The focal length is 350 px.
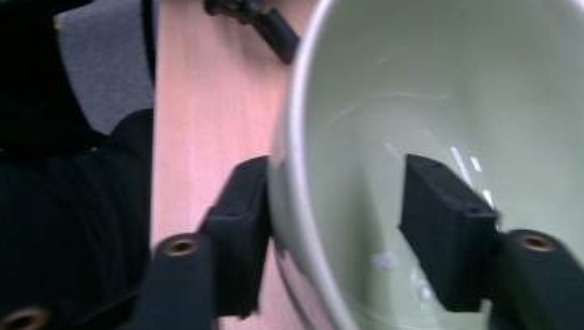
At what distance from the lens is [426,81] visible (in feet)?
0.47

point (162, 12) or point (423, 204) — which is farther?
point (162, 12)

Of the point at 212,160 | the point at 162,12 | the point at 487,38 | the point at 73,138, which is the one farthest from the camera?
the point at 73,138

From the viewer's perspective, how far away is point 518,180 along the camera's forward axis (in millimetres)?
133

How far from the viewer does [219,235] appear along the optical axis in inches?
2.77

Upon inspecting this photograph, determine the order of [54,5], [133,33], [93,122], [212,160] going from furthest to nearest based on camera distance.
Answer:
1. [133,33]
2. [93,122]
3. [54,5]
4. [212,160]

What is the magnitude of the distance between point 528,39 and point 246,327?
0.17 m

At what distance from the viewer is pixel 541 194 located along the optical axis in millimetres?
124

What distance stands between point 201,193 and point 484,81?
157 millimetres

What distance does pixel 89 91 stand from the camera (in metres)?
1.21

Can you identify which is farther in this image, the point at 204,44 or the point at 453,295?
the point at 204,44

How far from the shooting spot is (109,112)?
3.809 ft

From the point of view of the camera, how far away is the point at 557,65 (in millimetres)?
112

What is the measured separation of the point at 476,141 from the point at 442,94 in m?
0.03

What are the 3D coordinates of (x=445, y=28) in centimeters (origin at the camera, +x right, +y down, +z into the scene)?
(5.6, -5.0, 12.3)

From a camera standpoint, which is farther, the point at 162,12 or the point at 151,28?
the point at 151,28

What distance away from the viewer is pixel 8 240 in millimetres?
213

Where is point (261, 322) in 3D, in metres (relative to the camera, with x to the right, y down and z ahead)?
(-0.014, 0.075, 0.170)

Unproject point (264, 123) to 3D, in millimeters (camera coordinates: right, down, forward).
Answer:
(-18, -27, 232)

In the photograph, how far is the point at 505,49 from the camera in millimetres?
123

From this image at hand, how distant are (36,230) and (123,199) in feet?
0.20

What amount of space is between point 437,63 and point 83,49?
1493 millimetres

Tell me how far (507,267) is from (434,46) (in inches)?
3.74
